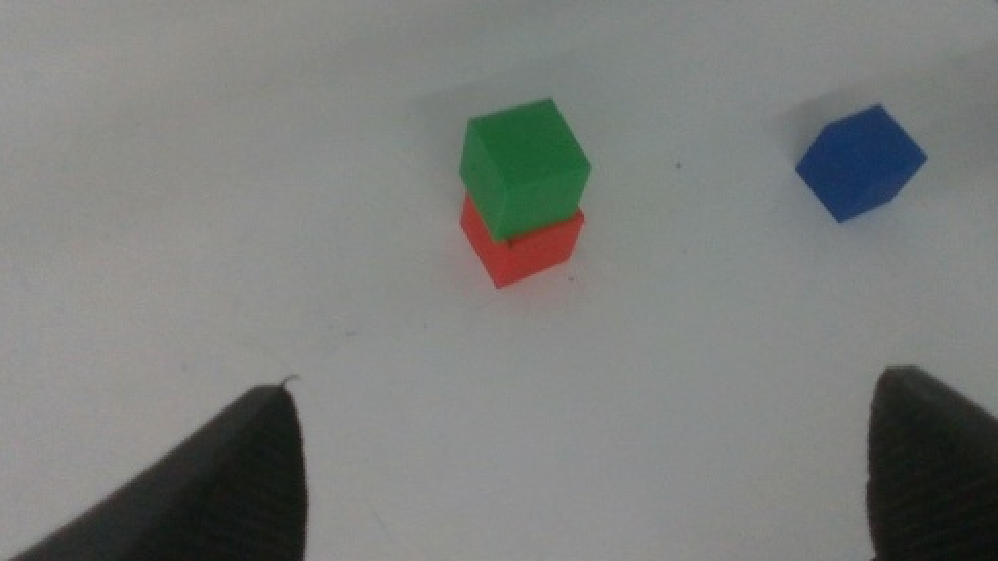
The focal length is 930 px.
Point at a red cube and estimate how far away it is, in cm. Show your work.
Position in the image: (517, 256)
Edge pixels: (468, 239), (570, 254)
Size in the image = √((570 - 468)² + (254 - 239)²) = 103 px
Real size ≈ 5.9 cm
Distance = focal length × real size / size in the image = 930 × 5.9 / 103 = 53.3 cm
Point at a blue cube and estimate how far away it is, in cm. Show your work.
Position in the image: (863, 158)
Edge pixels: (819, 197), (899, 126)
Size in the image = √((899 - 819)² + (197 - 126)²) = 107 px
Real size ≈ 6.6 cm
Distance = focal length × real size / size in the image = 930 × 6.6 / 107 = 57.4 cm
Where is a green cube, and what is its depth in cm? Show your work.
Position in the image: (525, 166)
Edge pixels: (505, 111), (544, 226)
Size in the image = √((544 - 505)² + (226 - 111)²) = 121 px
Real size ≈ 6.4 cm
Distance = focal length × real size / size in the image = 930 × 6.4 / 121 = 49.2 cm
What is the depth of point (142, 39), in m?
0.598
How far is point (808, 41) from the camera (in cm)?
68.5
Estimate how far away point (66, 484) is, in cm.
44.4
